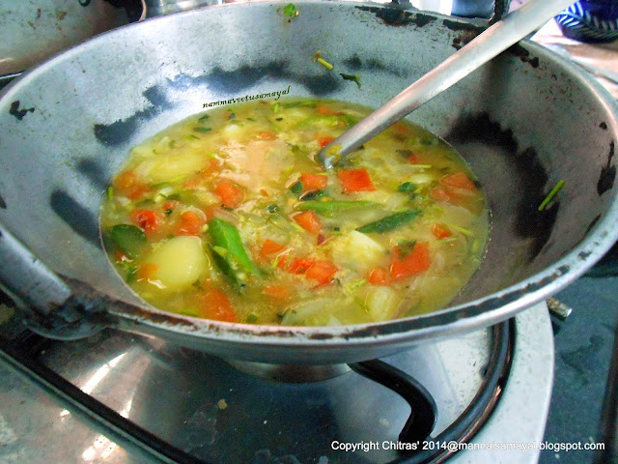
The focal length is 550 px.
Operator: Does the point at [407, 167] fall at a range of less than 70 centimetres from the camera? Yes or no?
Robot: Yes.
Operator: How far away from the viewer does the potato chunk @ [170, 166] sit, in cm? No need to be exact.
Robot: Approx. 30 centimetres.
Operator: Compute the depth of the point at [131, 233] in camera coordinates. Use cm. No need to be exact.
Robot: Approx. 26 centimetres.
